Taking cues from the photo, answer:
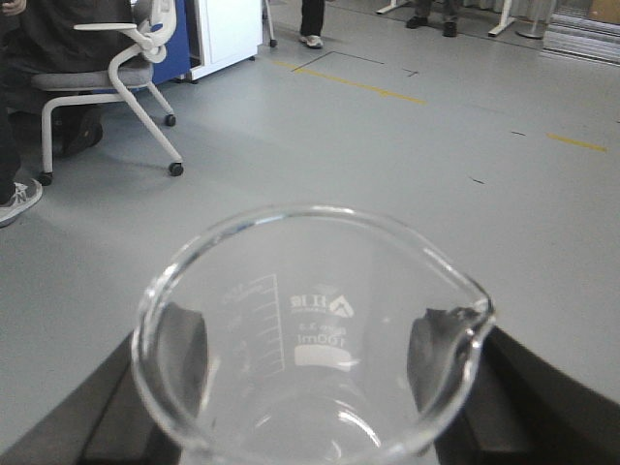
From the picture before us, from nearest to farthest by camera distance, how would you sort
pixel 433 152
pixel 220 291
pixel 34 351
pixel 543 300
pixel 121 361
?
pixel 121 361, pixel 220 291, pixel 34 351, pixel 543 300, pixel 433 152

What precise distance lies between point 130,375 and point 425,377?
62 millimetres

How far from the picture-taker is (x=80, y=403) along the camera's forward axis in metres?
0.082

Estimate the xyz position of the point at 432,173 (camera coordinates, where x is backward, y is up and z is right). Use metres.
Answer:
(-2.207, 0.200, 0.569)

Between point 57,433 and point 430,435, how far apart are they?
0.064 m

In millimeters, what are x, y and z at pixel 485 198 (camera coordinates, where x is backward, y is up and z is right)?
(-2064, 83, 760)

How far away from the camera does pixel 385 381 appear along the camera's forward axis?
0.126 m

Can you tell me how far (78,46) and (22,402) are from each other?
1.208 meters

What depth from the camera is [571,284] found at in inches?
65.00

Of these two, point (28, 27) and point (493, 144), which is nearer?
point (28, 27)

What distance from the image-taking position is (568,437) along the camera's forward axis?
2.86 inches

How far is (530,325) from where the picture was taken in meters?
1.487

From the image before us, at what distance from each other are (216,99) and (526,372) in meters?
2.834

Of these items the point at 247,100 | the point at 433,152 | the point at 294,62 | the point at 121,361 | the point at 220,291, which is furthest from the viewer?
the point at 294,62

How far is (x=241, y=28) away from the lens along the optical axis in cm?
309.7

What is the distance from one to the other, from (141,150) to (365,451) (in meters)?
2.302

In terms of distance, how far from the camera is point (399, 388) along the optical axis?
0.391 feet

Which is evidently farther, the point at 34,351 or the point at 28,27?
the point at 28,27

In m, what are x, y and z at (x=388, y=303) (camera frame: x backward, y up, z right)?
(-0.126, -0.023, 0.021)

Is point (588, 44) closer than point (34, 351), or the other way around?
point (34, 351)

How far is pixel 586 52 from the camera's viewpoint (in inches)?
146.27

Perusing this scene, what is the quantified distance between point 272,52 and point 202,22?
2.519 feet

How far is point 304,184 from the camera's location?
82.01 inches
